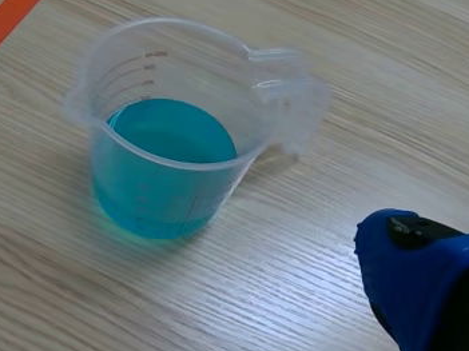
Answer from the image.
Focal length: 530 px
Q1. Let's figure out how wide the blue-liquid cup is. Answer in m. Leave out the unit.
A1. 0.106

Q2. Compute the depth of the blue-liquid cup in camera coordinates. Answer in m. Leave out the unit.
A2. 0.290

